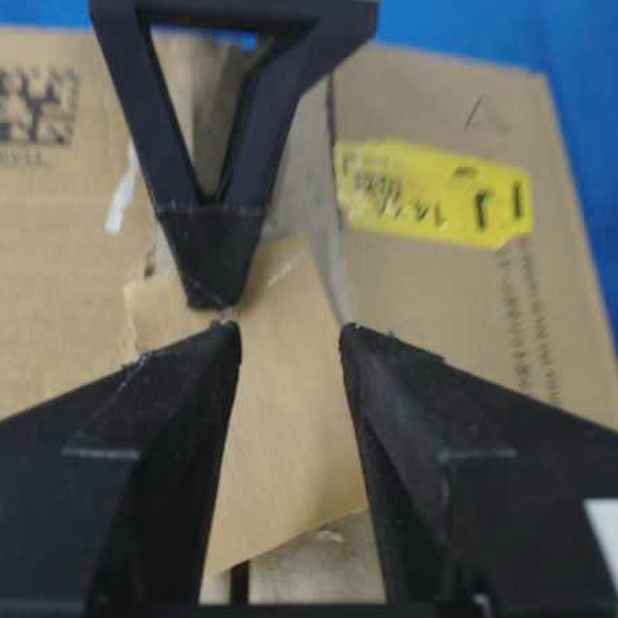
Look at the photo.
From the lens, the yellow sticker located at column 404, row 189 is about 27 centimeters away.
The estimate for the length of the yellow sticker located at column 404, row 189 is 6 centimeters.
